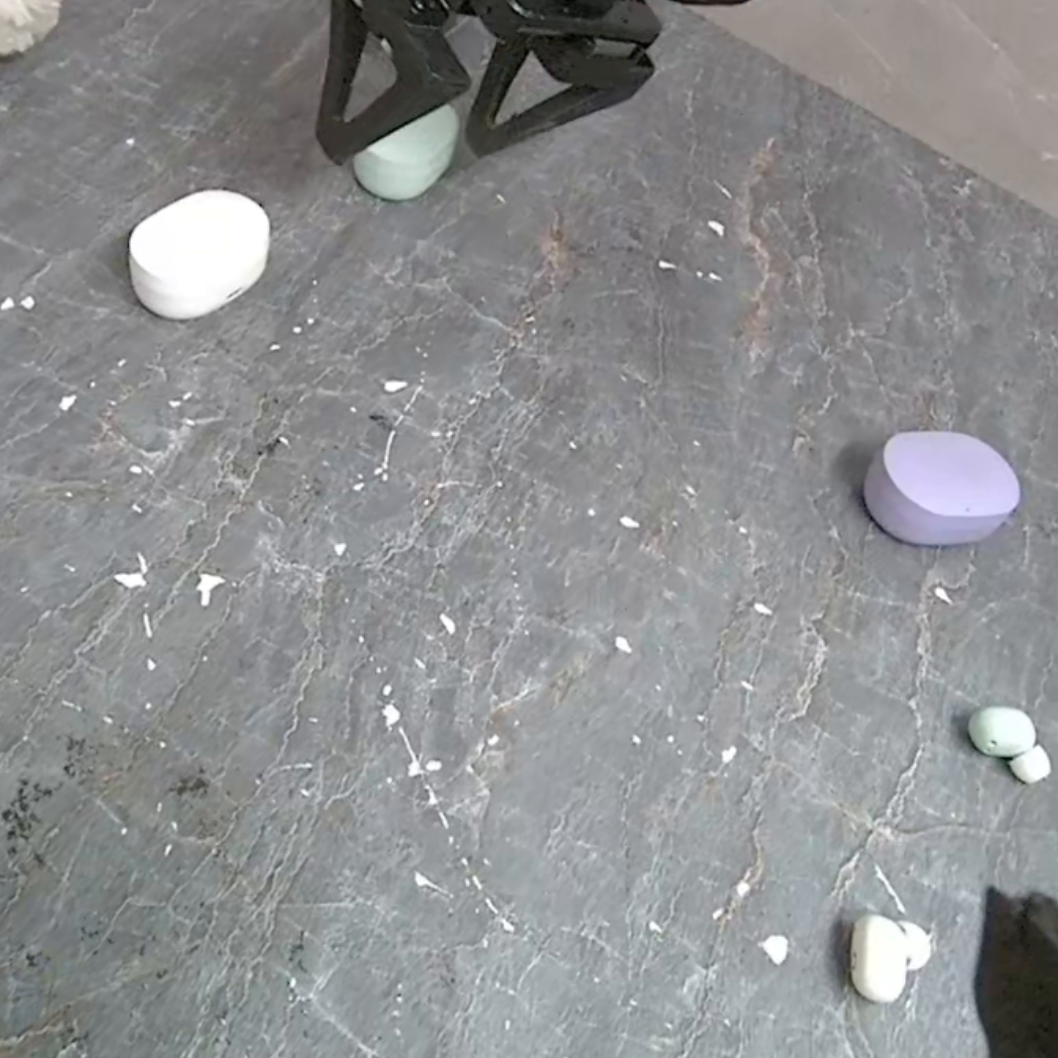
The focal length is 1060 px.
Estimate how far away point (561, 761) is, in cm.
33.6
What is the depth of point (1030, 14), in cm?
63.3
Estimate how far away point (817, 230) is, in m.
0.557
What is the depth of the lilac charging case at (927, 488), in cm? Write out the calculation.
Real size ≈ 6.3 cm
Edge pixels: (863, 488), (1019, 488)
Size in the image = 1019 − 863 = 156 px
Depth = focal length × real size ÷ size in the image = 1060 × 6.3 ÷ 156 = 42.8 cm
